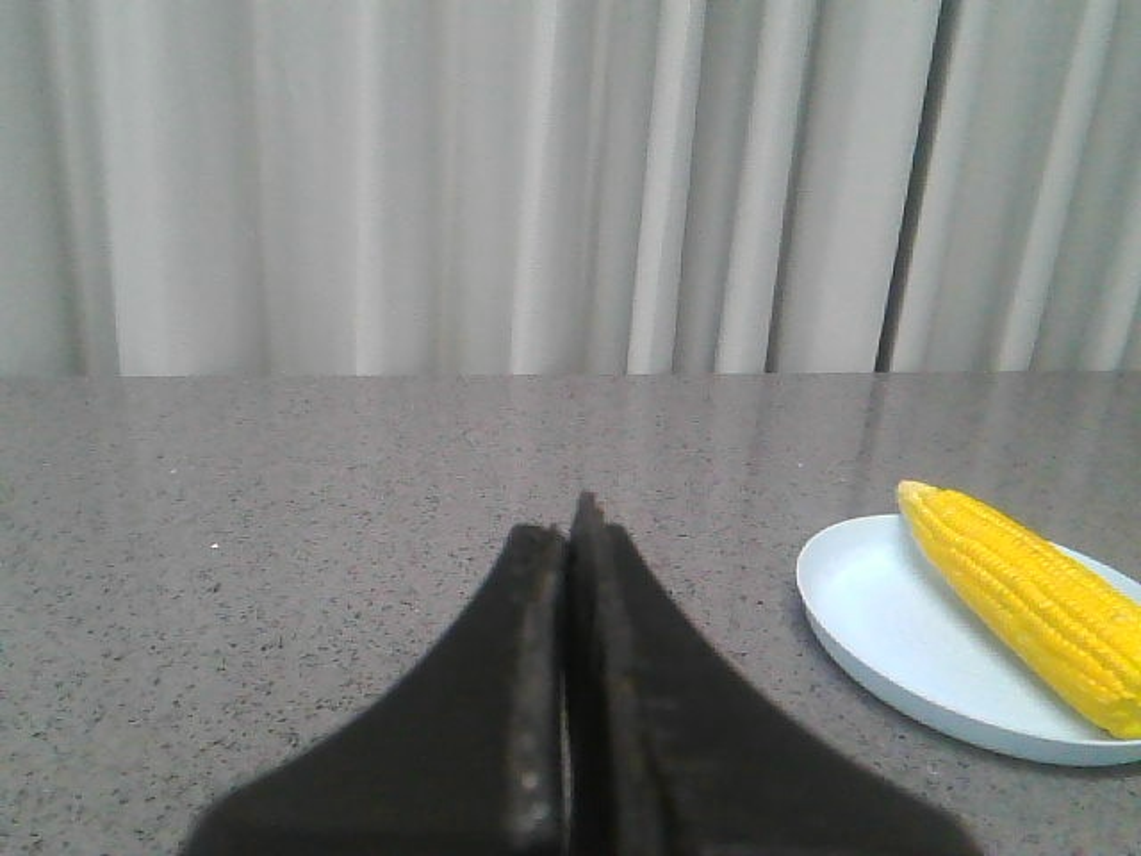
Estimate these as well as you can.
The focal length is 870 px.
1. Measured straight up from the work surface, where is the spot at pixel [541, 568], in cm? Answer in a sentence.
It's 19.3 centimeters up.
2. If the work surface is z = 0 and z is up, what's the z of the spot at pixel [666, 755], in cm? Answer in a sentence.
Its height is 20.0 centimeters.
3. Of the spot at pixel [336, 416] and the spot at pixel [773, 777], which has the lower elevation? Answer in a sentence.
It's the spot at pixel [336, 416].
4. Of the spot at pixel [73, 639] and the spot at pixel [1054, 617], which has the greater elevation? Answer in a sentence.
The spot at pixel [1054, 617] is higher.
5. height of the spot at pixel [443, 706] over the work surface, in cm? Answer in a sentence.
It's 19.9 centimeters up.
